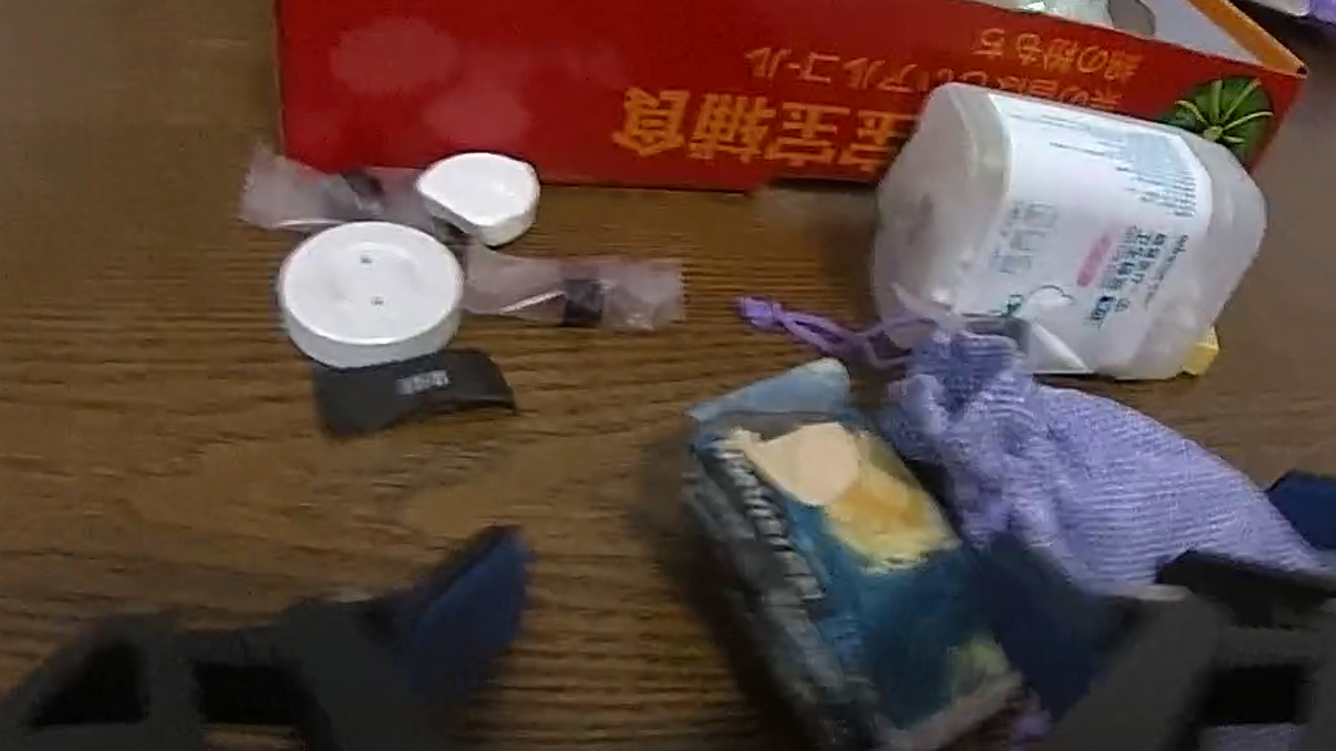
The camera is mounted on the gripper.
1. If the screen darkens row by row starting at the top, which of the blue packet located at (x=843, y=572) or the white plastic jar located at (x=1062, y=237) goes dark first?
the white plastic jar
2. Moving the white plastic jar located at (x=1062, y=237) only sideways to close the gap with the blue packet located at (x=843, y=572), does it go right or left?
left
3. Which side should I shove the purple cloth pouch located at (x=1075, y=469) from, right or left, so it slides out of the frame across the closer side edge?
left
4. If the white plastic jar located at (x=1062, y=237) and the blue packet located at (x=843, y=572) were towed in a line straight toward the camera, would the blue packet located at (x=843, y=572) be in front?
yes
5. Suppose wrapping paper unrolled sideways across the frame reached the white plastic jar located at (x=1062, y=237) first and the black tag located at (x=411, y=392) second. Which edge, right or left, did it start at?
right
